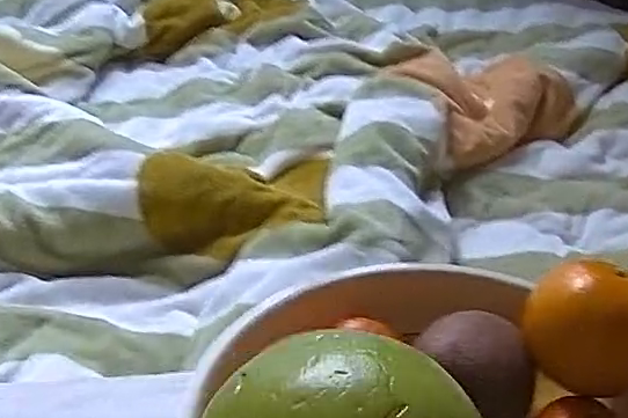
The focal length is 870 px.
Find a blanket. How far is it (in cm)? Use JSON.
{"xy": [70, 165], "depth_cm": 74.3}
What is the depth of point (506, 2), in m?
1.21
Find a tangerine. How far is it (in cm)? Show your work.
Location: (598, 331)
Edge pixels: (571, 391), (620, 267)
Size in pixels = sqrt((620 - 571)^2 + (391 - 267)^2) = 133 px
Real size ≈ 5.0 cm
Depth = focal length * real size / size in pixels = 870 * 5.0 / 133 = 32.7 cm
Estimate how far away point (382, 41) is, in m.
1.00
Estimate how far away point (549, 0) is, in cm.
122.9
